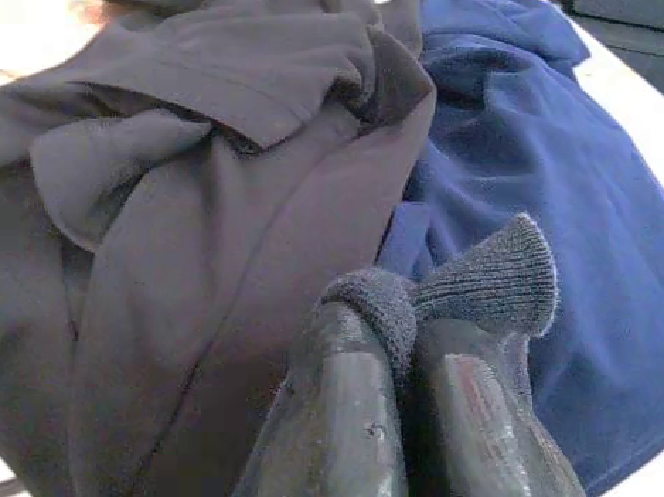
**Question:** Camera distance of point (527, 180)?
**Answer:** I'd estimate 16.1 centimeters.

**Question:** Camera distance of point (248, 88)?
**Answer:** I'd estimate 21.2 centimeters.

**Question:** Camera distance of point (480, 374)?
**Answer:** I'd estimate 6.5 centimeters.

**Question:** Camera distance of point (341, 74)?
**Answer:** I'd estimate 22.2 centimeters.

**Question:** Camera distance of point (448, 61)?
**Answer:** I'd estimate 27.3 centimeters.

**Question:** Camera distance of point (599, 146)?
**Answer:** I'd estimate 21.3 centimeters.

